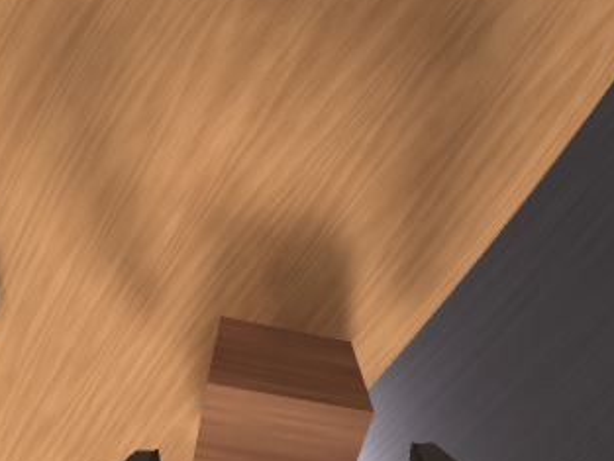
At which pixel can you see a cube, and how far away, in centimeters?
(279, 426), 11.1 centimeters

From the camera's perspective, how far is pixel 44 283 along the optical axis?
0.138m

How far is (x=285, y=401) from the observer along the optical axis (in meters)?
0.110

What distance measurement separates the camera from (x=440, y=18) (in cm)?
13.0

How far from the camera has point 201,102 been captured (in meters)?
0.131

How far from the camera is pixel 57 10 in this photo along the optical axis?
122 millimetres

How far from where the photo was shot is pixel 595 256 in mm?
148

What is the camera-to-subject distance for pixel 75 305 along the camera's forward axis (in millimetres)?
140

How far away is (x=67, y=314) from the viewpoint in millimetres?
140
